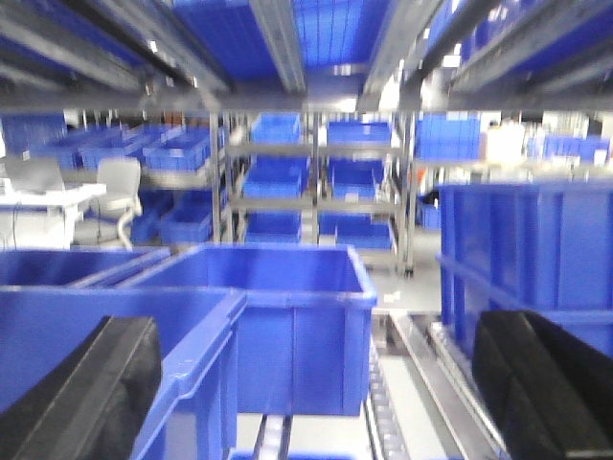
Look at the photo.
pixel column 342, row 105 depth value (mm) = 933
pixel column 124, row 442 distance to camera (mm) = 101
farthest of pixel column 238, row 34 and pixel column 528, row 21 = pixel column 238, row 34
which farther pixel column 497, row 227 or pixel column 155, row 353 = pixel column 497, row 227
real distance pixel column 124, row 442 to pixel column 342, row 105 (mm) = 879
